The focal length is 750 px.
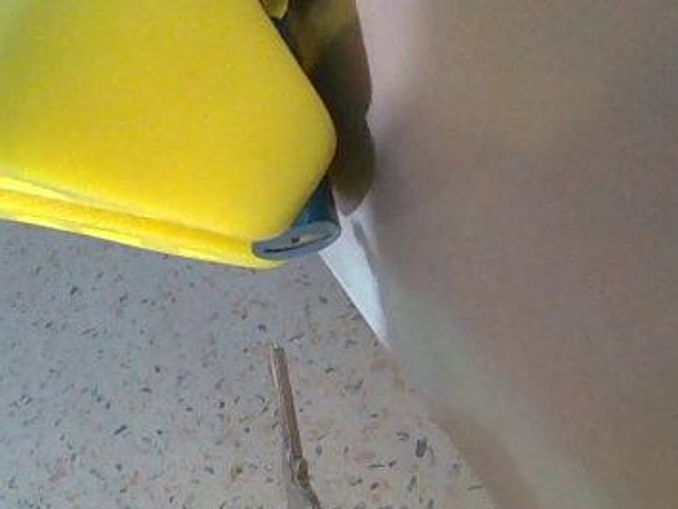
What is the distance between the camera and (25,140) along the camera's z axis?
0.065 meters

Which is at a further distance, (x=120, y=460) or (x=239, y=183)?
(x=120, y=460)

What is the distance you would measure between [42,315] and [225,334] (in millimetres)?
86

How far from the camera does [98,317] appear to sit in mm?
260

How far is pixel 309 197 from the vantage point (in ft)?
0.281

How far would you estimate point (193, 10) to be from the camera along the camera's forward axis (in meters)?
0.070

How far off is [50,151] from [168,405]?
0.168 meters

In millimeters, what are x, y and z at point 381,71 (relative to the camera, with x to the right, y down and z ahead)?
(5, -20, 85)

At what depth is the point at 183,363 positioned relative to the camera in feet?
0.757

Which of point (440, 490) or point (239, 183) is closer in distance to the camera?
point (239, 183)

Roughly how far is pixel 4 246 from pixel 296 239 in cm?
26.2

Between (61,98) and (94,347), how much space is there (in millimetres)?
200

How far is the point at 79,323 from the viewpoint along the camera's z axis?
0.262 m

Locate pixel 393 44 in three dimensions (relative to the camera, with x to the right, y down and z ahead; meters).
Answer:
(0.006, -0.022, 0.080)

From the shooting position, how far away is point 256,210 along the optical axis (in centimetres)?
8.0

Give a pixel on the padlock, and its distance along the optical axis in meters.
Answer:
(299, 237), 0.088 meters

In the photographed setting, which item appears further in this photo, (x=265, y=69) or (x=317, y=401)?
(x=317, y=401)

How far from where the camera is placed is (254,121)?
0.251 feet
